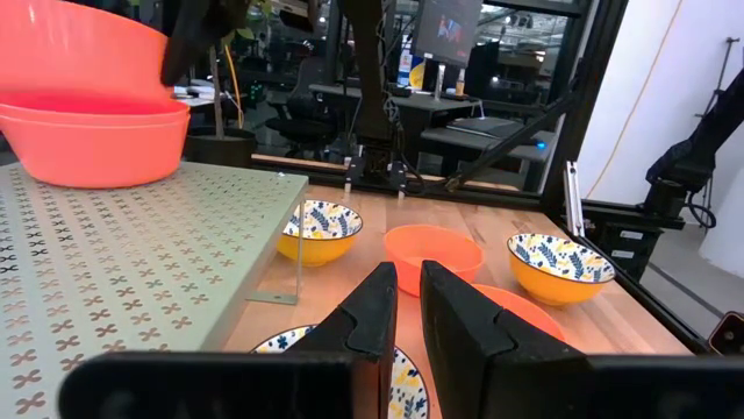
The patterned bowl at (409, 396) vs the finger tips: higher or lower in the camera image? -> lower
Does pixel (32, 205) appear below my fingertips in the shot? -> no
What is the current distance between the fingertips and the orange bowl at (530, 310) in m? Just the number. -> 0.288
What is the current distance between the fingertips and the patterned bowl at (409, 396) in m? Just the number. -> 0.159
